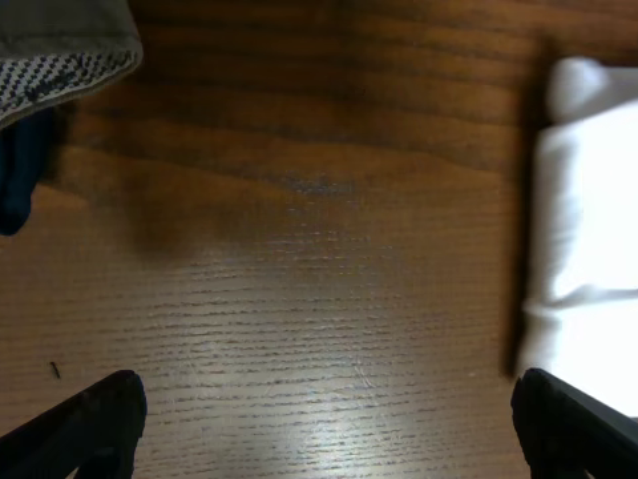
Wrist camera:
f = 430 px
how should the end effector move to reach the black garment at (1, 161), relative to itself
A: right by 0.088 meters, then up by 0.040 meters, then forward by 0.042 meters B: left by 0.088 meters, then up by 0.040 meters, then forward by 0.042 meters C: right by 0.088 meters, then down by 0.040 meters, then forward by 0.042 meters D: left by 0.088 meters, then down by 0.040 meters, then forward by 0.042 meters
B

